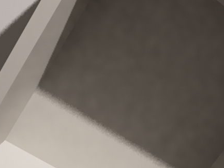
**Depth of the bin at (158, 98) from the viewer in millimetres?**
185 millimeters

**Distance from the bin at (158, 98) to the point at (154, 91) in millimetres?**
5 millimeters

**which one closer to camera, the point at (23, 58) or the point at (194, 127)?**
the point at (23, 58)

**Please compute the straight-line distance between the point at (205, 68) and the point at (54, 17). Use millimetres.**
104 millimeters

